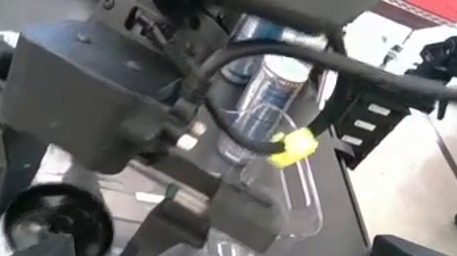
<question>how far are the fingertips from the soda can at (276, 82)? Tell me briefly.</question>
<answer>Approximately 373 mm.</answer>
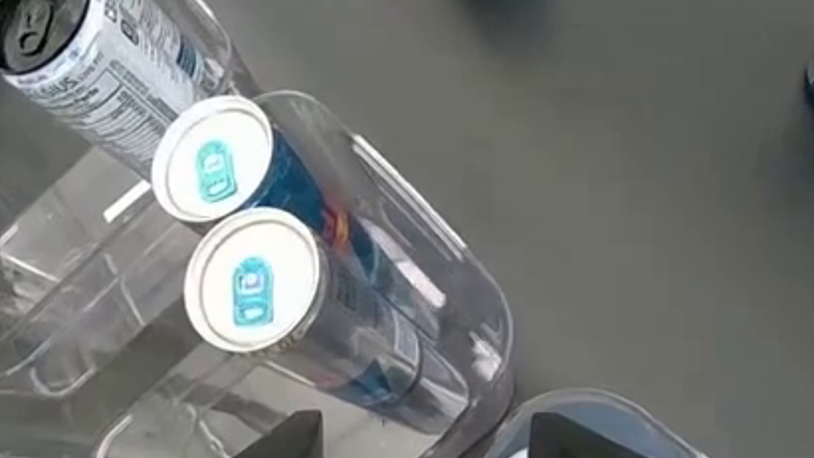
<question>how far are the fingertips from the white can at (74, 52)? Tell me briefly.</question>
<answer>Approximately 231 mm.</answer>
